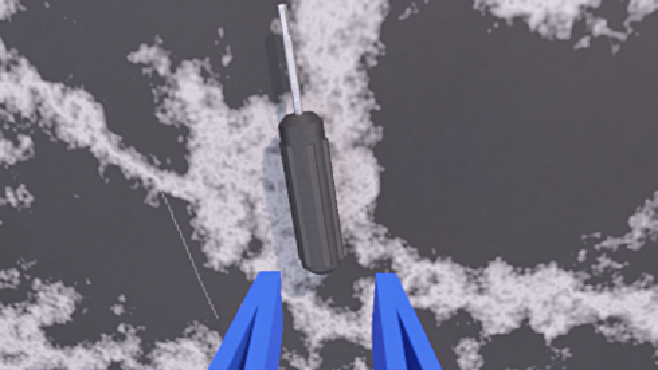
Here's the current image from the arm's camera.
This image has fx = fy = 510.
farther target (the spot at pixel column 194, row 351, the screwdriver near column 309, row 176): the spot at pixel column 194, row 351
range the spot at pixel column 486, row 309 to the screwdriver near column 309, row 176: 9.6 cm
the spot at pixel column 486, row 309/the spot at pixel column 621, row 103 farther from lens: the spot at pixel column 486, row 309
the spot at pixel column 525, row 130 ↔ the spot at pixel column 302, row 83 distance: 8.4 cm
